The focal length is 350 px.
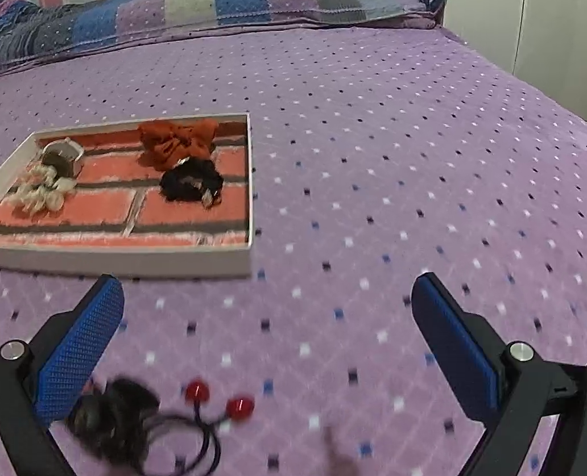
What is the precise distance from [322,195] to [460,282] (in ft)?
0.540

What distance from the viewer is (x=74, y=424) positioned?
0.147 meters

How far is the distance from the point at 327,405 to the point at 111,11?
1209 millimetres

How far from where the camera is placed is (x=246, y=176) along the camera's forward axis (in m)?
0.384

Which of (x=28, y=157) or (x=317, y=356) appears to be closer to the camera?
(x=317, y=356)

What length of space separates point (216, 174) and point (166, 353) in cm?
19.5

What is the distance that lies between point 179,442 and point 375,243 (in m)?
0.222

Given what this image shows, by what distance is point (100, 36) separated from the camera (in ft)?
2.765

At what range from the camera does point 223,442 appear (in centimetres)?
18.1

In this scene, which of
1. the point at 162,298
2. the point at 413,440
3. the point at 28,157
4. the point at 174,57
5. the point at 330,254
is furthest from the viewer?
the point at 174,57

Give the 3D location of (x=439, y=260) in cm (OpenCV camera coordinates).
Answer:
(12.7, 2.3, 28.8)

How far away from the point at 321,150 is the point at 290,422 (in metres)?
0.318

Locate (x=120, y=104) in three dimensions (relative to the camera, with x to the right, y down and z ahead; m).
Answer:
(-0.304, -0.227, 0.530)

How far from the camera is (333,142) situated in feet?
1.429

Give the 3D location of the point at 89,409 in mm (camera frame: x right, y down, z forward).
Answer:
(-106, 100, 152)

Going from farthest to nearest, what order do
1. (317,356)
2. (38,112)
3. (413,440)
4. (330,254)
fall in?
(38,112)
(330,254)
(317,356)
(413,440)

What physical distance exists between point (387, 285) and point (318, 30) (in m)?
0.937

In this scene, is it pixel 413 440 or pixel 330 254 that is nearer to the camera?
pixel 413 440

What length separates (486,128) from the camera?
1.535ft

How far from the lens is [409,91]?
1.815 ft

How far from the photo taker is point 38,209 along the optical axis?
1.017ft

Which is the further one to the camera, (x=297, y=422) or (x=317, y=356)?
(x=317, y=356)

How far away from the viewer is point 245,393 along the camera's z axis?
0.208 m
